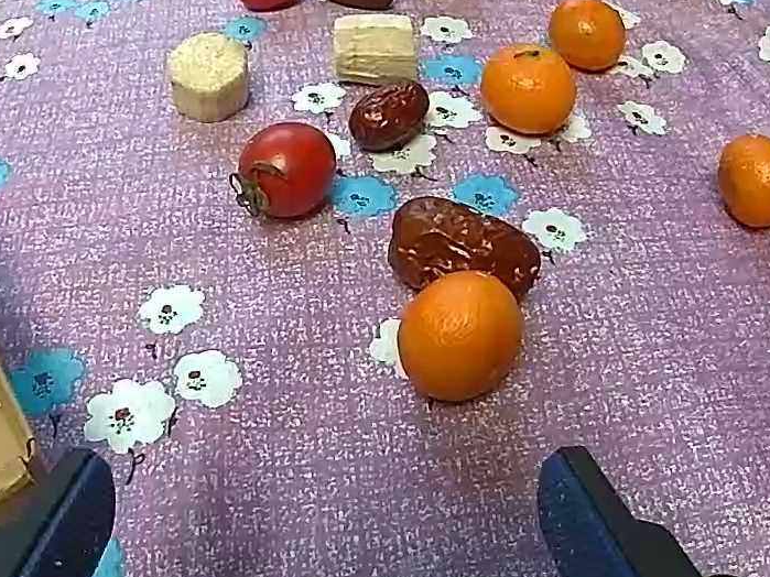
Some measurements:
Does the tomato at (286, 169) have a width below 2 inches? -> Yes
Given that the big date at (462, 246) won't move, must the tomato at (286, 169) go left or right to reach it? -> right
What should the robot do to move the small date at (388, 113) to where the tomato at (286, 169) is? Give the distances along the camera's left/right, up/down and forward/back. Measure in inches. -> left: 1.3, down: 0.9, back: 0.9
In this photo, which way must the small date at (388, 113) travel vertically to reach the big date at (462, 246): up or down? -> down
